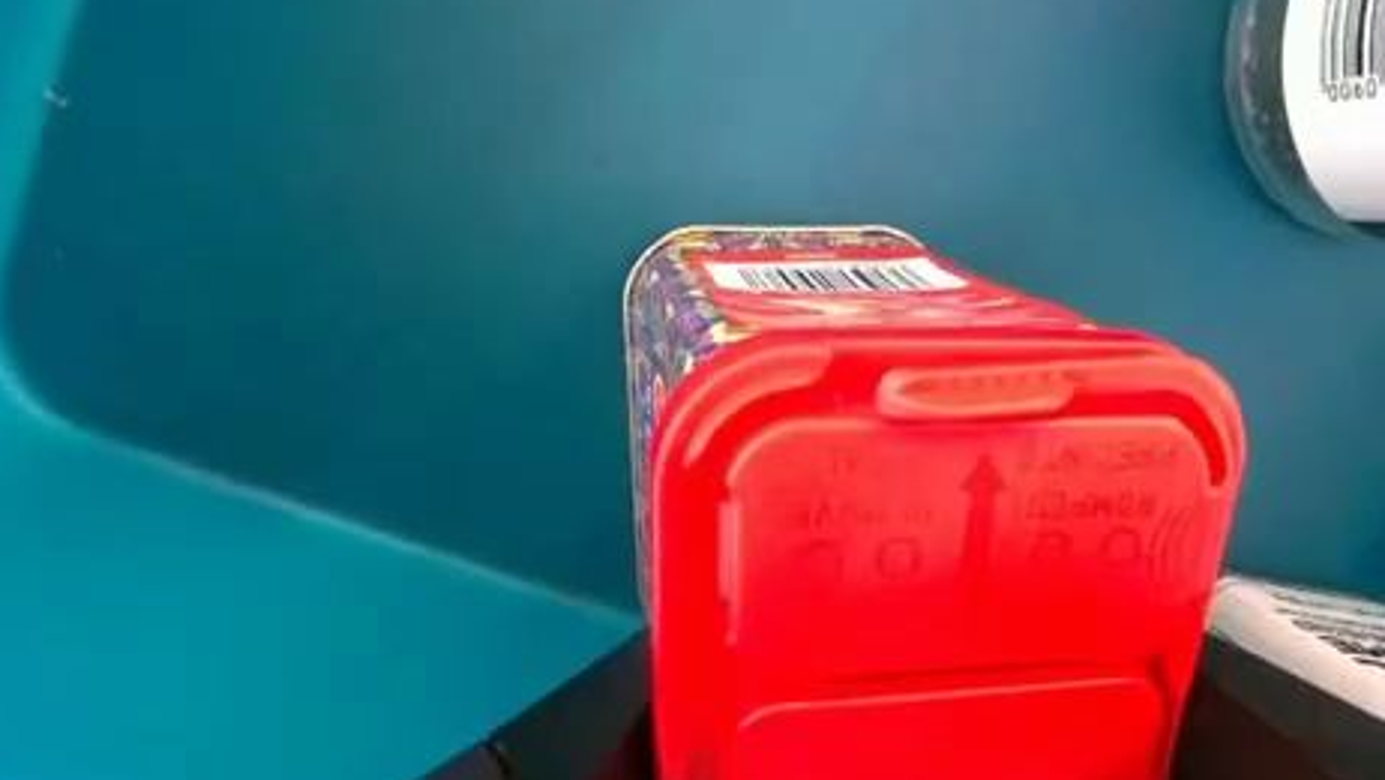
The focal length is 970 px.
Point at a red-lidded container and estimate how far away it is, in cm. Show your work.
Location: (906, 655)
Edge pixels: (649, 621), (1203, 621)
Span in the image = 1203 - 649 = 554 px
Physical span: about 4.4 cm
Depth = focal length * physical span / span in the image = 970 * 4.4 / 554 = 7.7 cm
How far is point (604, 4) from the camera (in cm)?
13.4
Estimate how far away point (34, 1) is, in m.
0.120
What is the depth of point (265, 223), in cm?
13.3
